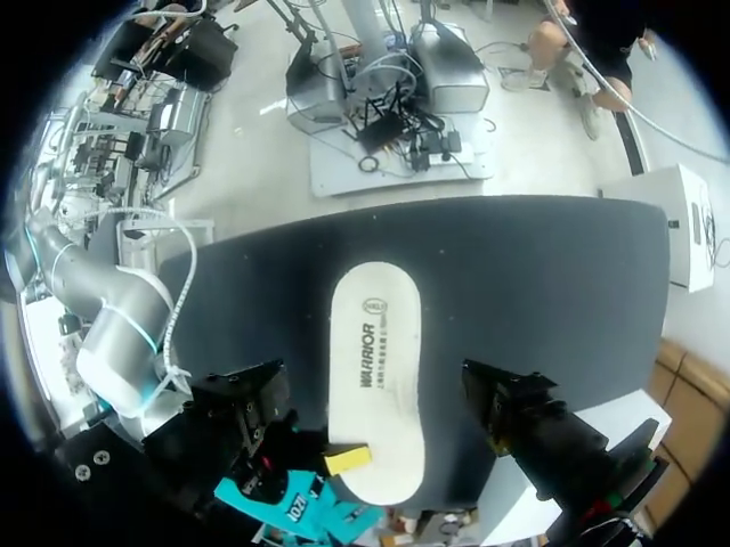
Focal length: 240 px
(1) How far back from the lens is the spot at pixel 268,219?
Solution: 1140 millimeters
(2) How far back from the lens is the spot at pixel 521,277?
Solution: 276 millimeters
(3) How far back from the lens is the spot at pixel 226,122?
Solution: 1136 millimeters
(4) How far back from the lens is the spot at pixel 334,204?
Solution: 1049 millimeters
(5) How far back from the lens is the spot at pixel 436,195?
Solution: 942 millimeters
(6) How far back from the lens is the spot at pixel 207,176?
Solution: 1217 millimeters
